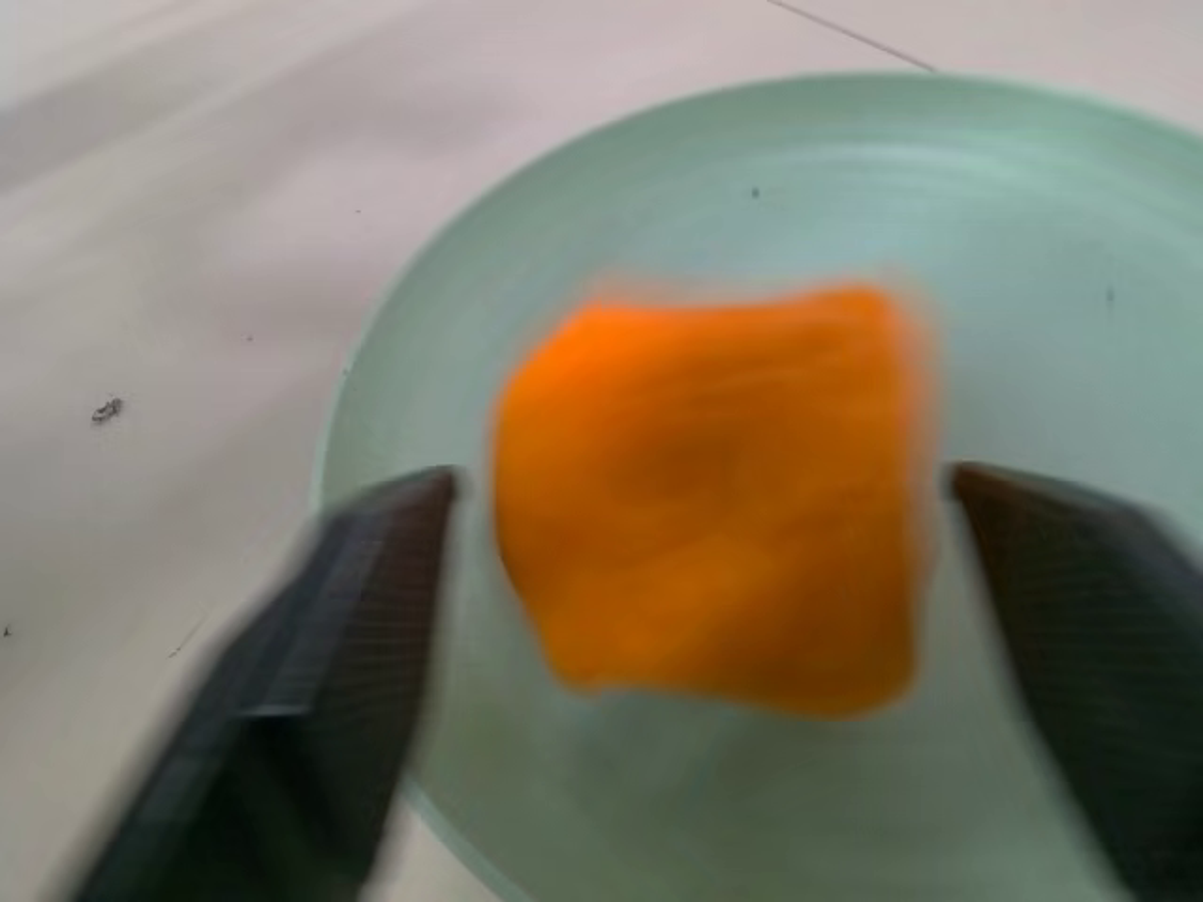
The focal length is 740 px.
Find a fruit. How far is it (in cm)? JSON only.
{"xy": [717, 497], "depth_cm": 9.0}
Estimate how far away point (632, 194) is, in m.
0.19
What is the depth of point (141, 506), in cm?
16.1
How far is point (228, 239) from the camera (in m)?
0.22
